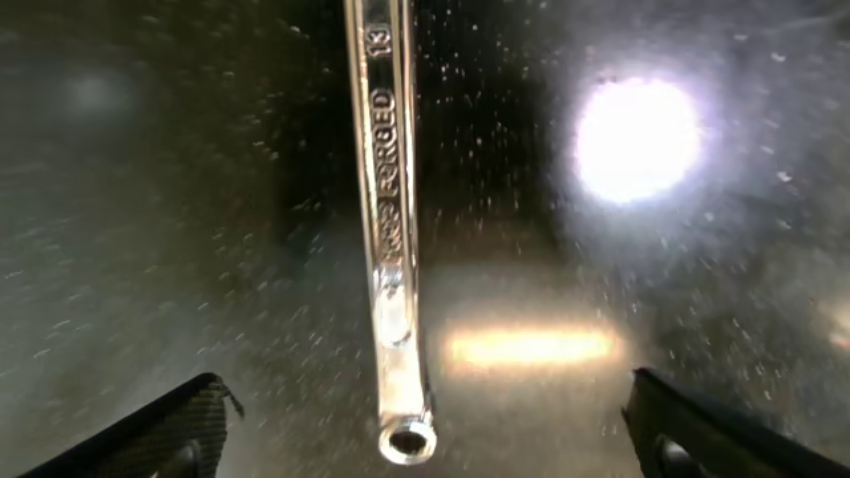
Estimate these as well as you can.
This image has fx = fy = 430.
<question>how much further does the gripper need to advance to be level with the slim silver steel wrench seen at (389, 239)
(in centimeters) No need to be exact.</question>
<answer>2 centimeters.</answer>
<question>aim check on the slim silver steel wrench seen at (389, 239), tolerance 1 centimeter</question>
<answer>No</answer>
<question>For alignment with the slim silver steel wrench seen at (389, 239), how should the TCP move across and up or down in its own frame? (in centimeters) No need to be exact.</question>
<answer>Left: 1 centimeter, up: 3 centimeters.</answer>
